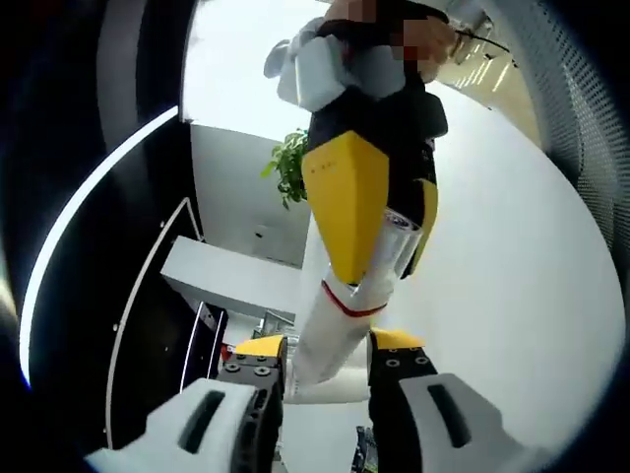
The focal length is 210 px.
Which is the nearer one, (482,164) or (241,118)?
(482,164)

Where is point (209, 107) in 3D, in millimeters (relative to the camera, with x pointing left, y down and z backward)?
(1415, -1656, -2029)

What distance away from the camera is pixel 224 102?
6.532 ft

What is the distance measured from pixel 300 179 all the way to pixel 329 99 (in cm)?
90.0

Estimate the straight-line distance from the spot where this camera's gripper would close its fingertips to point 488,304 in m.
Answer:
0.16

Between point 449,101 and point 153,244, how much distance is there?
339.4cm

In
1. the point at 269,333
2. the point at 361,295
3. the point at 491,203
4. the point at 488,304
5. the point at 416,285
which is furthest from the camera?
the point at 269,333

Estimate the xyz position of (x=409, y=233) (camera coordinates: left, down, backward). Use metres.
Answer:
(-0.034, -0.001, -0.072)

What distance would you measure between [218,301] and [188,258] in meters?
0.81

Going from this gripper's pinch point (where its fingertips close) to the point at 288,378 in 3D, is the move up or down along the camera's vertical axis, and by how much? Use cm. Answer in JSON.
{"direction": "down", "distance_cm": 10.0}

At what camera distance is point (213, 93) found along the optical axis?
1867 mm

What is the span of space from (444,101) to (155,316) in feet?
13.73

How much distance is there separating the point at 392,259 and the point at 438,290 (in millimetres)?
190

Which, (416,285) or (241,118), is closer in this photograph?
(416,285)

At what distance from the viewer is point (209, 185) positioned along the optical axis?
300.0 centimetres

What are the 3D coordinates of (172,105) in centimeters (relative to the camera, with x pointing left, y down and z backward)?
(178.6, -159.3, -168.4)

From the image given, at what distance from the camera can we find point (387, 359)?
0.07 meters

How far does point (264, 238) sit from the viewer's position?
12.537ft

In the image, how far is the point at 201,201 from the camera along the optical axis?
3.29 metres

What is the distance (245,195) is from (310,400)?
127.45 inches

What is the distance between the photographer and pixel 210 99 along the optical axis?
1.93 m

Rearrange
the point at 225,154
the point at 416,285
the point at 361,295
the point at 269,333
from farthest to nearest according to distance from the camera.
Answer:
the point at 225,154 → the point at 269,333 → the point at 416,285 → the point at 361,295

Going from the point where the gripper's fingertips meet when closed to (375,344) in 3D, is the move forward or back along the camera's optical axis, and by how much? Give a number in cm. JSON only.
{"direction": "back", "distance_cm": 3.6}

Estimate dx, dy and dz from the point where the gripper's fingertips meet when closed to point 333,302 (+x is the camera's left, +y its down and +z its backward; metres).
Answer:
(-0.009, -0.022, 0.038)

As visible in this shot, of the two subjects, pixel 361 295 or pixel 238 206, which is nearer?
pixel 361 295

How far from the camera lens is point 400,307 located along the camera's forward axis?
0.911 ft

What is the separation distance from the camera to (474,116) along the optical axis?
0.597 ft
